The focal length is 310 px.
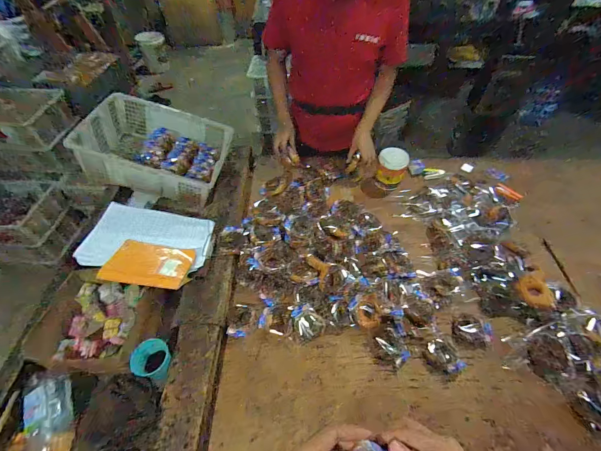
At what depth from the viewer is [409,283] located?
0.923 m

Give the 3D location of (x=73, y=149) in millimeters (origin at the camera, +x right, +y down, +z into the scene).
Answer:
(-751, -253, 1019)

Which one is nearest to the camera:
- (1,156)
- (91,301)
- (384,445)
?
(384,445)

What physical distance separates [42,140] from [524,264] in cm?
254.9

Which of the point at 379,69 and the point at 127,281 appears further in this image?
the point at 379,69

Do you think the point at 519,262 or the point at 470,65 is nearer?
the point at 519,262

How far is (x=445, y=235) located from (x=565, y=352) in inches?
16.97

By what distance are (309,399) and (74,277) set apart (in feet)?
2.387

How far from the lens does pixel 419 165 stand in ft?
4.052

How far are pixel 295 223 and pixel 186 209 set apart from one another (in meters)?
0.428

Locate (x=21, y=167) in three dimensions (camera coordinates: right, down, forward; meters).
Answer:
(-1.688, -0.353, 1.867)

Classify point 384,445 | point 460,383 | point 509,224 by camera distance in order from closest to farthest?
point 384,445
point 460,383
point 509,224

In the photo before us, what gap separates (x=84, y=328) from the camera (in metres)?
0.842

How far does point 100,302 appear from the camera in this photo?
0.880 meters

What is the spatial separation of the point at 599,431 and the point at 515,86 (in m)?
1.213

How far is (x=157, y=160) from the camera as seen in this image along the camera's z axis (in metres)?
1.129

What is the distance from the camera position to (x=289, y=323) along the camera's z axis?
867mm

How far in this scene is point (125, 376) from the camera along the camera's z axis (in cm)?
74.5

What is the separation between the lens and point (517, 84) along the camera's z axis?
126.5 centimetres

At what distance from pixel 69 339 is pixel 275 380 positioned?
21.57 inches

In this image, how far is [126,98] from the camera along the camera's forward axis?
121.4 cm

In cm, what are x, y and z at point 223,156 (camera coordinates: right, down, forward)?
(-29.9, -26.8, 118.8)
